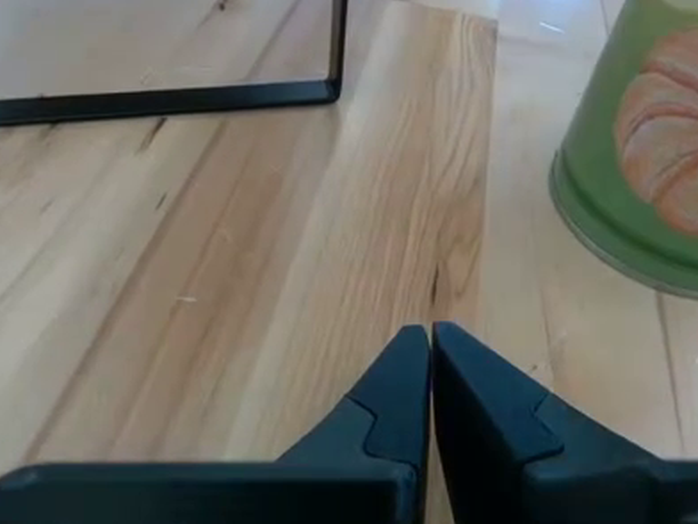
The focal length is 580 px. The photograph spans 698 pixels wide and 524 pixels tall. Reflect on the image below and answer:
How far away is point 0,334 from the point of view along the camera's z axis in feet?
0.393

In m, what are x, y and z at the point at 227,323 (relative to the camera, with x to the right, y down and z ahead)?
(-0.026, 0.013, 0.125)

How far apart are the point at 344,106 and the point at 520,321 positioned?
8.9cm

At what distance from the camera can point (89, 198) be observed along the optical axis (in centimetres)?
14.6

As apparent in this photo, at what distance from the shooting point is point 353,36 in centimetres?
20.7

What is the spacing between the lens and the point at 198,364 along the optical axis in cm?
11.9

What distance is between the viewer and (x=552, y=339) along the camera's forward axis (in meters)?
0.128

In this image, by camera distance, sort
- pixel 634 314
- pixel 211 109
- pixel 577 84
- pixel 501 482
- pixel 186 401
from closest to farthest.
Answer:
pixel 501 482 → pixel 186 401 → pixel 634 314 → pixel 211 109 → pixel 577 84

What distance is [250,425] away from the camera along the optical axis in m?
0.111

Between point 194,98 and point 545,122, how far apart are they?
110 millimetres

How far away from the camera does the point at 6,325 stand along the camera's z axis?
12.1 centimetres

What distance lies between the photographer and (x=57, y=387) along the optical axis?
113 millimetres

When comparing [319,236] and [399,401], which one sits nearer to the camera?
[399,401]

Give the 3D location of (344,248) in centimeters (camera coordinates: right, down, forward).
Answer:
(-0.1, -0.3, 14.1)

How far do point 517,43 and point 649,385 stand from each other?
14.3 centimetres

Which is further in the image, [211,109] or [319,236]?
[211,109]

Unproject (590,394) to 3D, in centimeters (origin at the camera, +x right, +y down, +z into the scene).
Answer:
(5.1, 2.8, 12.0)

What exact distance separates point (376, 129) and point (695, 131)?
8.7cm

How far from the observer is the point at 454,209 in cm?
15.3

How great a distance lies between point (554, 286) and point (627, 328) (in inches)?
0.75

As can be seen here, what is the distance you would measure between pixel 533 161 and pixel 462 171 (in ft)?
0.078

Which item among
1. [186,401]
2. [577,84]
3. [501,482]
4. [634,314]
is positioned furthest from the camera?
[577,84]

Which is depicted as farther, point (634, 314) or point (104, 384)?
point (634, 314)
